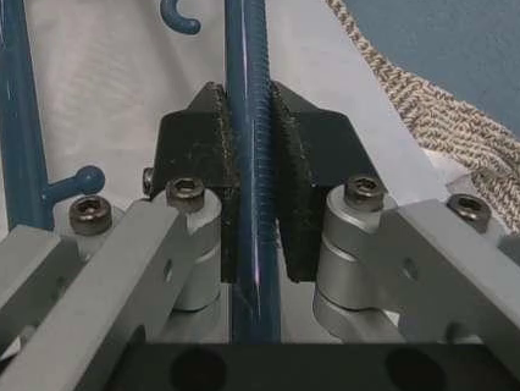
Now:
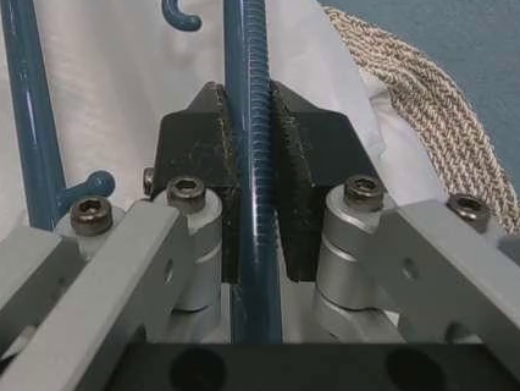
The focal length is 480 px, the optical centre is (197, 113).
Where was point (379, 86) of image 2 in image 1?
[462, 170]
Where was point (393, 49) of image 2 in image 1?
[479, 127]
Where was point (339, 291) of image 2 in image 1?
moved
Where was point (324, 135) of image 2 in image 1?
on the gripper
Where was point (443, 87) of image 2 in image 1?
out of view
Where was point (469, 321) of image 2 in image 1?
on the gripper
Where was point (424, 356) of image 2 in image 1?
on the gripper
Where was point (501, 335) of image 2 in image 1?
on the gripper
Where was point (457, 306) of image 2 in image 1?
on the gripper
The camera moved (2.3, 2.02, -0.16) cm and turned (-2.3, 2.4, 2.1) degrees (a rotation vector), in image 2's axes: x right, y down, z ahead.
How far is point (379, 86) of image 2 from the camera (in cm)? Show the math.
In image 1: (462, 170)
Lens distortion: small
Without the rotation = (462, 170) rotated by (2.3, -2.4, -2.1) degrees = (437, 140)
Parallax in x = 437 − 379 = 58 px
Pixels from centre = 437 − 197 = 240 px
Depth = (focal length × move right − pixels from centre × move ahead) ÷ parallax = (480 × 2.3 − 240 × (-0.16)) ÷ 58 = (1104 − (-38.4)) ÷ 58 = 1142.4 ÷ 58 = 19.7 cm
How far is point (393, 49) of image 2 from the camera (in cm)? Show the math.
In image 1: (479, 127)
Lens distortion: small
Without the rotation = (479, 127) rotated by (2.3, -2.4, -2.1) degrees = (453, 98)
Parallax in x = 453 − 393 = 60 px
Pixels from centre = 453 − 197 = 256 px
Depth = (focal length × move right − pixels from centre × move ahead) ÷ parallax = (480 × 2.3 − 256 × (-0.16)) ÷ 60 = (1104 − (-40.96)) ÷ 60 = 1144.96 ÷ 60 = 19.1 cm
